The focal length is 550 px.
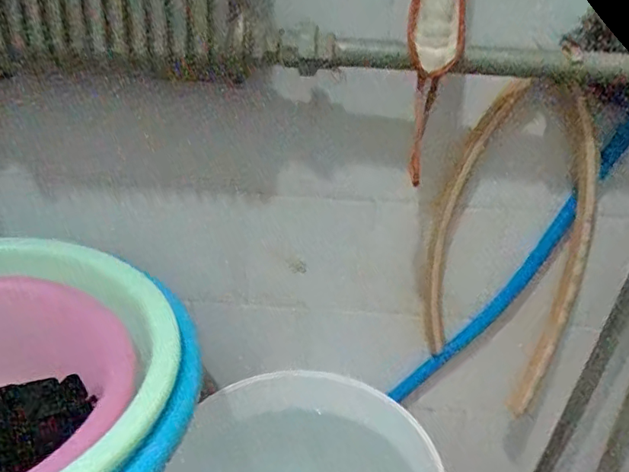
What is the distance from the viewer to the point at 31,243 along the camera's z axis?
53.8 cm

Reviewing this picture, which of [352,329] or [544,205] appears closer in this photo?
[544,205]

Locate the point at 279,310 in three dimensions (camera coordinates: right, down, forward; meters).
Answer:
(-0.044, 0.094, 0.683)

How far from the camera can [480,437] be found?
764 mm

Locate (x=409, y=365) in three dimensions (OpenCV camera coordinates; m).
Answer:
(0.122, 0.167, 0.705)

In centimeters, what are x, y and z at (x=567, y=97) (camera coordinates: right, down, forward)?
(25.4, -13.8, 54.7)

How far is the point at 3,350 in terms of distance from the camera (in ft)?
1.78

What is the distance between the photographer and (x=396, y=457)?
28.54 inches

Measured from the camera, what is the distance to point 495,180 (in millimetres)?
600

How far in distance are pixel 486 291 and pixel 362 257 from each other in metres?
0.15

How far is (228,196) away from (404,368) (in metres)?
0.32

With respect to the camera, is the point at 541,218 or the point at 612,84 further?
the point at 541,218

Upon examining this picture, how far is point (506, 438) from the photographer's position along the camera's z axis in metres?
0.76

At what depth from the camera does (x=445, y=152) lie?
22.58 inches

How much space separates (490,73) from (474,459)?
53.5 centimetres

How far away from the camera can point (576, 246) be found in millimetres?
614

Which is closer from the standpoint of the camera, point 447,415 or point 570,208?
point 570,208

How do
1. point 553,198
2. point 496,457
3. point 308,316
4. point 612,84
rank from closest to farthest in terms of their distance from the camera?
point 612,84
point 553,198
point 308,316
point 496,457

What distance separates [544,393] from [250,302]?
0.40 metres

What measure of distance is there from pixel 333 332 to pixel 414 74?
13.49 inches

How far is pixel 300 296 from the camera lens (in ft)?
2.23

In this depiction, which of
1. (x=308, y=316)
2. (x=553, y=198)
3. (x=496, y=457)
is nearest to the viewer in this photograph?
(x=553, y=198)

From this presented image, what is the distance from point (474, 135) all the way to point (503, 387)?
371 millimetres
